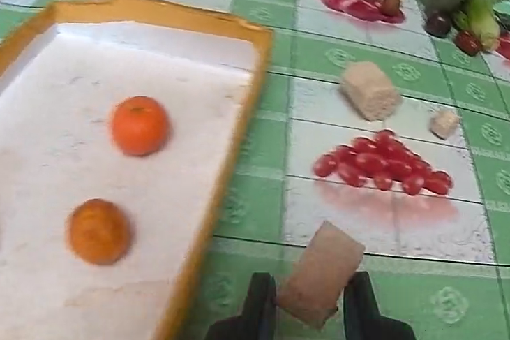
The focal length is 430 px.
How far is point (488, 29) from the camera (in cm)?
39.1
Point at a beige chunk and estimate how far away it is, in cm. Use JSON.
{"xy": [331, 259], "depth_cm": 11.8}
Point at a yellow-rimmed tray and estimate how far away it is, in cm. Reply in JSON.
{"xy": [28, 322], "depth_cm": 16.8}
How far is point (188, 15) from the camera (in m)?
0.272
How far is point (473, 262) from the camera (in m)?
0.246
